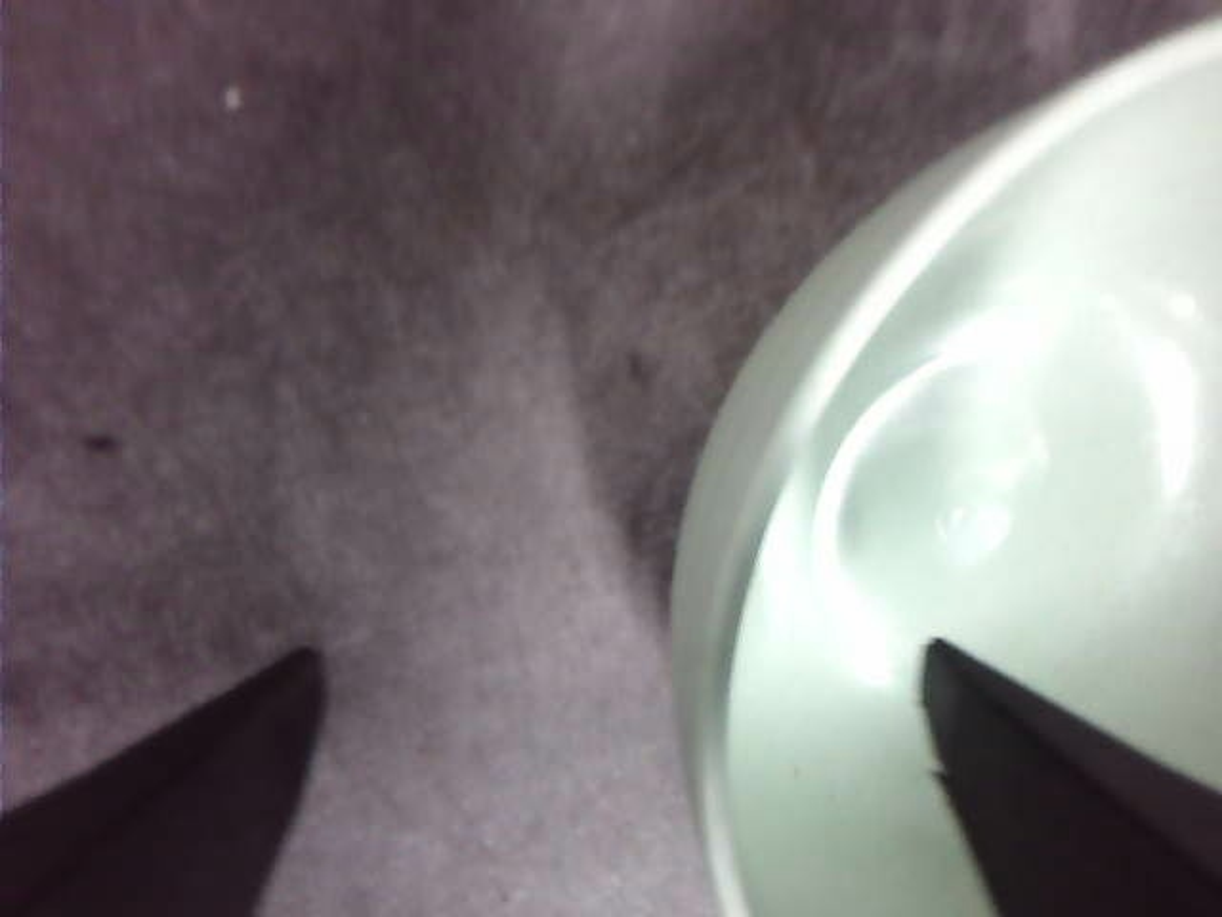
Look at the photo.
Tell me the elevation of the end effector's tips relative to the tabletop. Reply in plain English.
The drop is 0.6 in.

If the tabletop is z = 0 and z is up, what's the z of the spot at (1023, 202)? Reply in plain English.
Its height is 0.9 in.

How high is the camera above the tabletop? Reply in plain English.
The camera is at 4.9 in.

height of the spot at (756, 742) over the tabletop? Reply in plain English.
It's 0.9 in up.

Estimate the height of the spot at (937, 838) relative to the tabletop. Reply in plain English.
It's 1.1 in up.

